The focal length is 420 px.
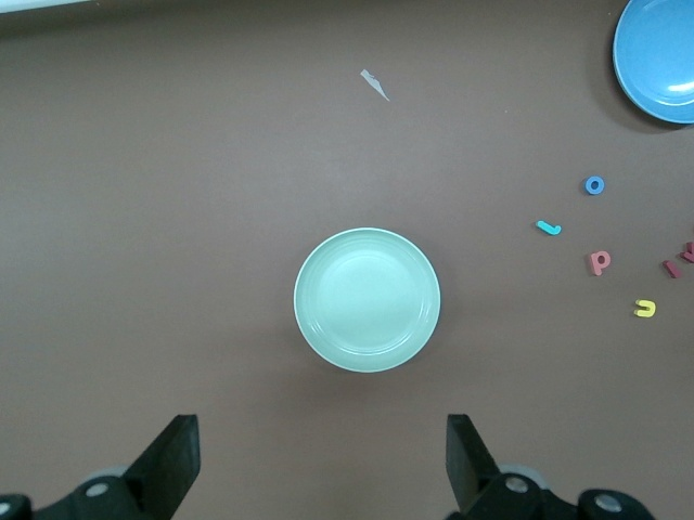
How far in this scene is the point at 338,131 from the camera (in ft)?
1.887

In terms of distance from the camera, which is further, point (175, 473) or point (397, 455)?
point (397, 455)

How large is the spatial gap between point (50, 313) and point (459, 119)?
2.107ft

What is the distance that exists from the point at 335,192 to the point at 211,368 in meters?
0.309

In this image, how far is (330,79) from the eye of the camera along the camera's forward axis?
1.867ft

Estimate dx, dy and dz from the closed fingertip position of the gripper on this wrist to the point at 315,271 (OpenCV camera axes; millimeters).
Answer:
(-38, -53, 417)

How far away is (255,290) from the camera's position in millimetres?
595

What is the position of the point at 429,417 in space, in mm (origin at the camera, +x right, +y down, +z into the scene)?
(115, 221, 606)

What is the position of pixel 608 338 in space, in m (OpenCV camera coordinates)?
(0.367, 0.105, 0.593)

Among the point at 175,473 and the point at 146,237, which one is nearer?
the point at 175,473

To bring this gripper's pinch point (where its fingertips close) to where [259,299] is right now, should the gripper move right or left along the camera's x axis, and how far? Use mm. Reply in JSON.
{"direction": "left", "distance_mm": 118}

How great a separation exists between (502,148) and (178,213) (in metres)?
0.458

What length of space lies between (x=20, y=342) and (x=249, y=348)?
0.337 meters

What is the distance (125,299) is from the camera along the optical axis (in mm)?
599

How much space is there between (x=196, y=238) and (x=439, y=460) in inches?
18.69

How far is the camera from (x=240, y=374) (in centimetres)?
60.6

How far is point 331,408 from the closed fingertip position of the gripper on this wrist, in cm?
46.7

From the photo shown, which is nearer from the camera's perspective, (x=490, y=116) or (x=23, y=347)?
(x=490, y=116)

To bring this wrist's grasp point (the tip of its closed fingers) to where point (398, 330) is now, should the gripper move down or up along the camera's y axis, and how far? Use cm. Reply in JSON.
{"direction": "down", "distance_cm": 3.0}

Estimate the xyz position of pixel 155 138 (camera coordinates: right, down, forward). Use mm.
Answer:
(-270, -176, 579)

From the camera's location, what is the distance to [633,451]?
0.605 m

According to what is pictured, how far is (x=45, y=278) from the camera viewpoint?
0.599 meters

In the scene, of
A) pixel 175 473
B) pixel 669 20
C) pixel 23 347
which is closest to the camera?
pixel 175 473

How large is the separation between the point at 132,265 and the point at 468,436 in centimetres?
58.2

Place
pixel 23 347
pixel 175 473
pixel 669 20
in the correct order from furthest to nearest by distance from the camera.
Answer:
pixel 23 347 → pixel 669 20 → pixel 175 473

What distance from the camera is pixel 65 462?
62.1cm

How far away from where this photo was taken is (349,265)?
586 mm
